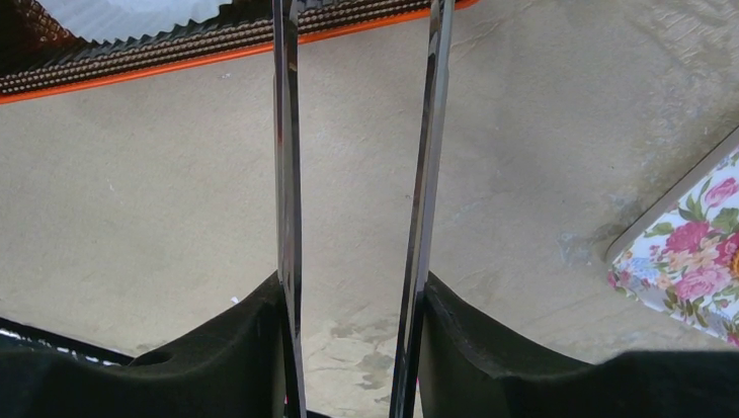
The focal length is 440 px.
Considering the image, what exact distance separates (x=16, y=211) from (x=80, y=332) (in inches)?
4.17

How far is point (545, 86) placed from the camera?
22.3cm

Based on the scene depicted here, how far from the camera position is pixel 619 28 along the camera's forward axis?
210 millimetres

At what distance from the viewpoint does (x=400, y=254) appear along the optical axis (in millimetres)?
279

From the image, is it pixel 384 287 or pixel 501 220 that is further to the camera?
pixel 384 287

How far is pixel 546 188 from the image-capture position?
0.258m

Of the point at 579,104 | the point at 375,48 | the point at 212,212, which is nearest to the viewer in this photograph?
the point at 375,48

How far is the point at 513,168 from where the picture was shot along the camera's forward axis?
0.817 ft

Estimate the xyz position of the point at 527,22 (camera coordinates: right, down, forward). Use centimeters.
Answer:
(7.3, -8.5, 20.6)

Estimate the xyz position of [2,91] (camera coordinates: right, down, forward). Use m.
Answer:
(-0.137, -0.044, 0.161)

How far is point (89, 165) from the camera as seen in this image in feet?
0.769

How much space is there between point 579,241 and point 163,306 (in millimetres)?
279

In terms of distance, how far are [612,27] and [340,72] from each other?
0.421ft

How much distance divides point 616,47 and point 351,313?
0.220 m

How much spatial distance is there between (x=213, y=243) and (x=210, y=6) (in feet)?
0.475

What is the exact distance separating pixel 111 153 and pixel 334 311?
16.9cm

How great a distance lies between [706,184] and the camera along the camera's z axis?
25.7 cm

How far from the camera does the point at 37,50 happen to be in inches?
7.25

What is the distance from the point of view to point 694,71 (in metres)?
0.223

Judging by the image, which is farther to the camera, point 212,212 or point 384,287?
point 384,287

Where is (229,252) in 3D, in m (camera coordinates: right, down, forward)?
(-0.088, 0.027, 0.272)

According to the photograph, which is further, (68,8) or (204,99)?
(204,99)

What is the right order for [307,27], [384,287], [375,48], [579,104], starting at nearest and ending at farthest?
[307,27] < [375,48] < [579,104] < [384,287]
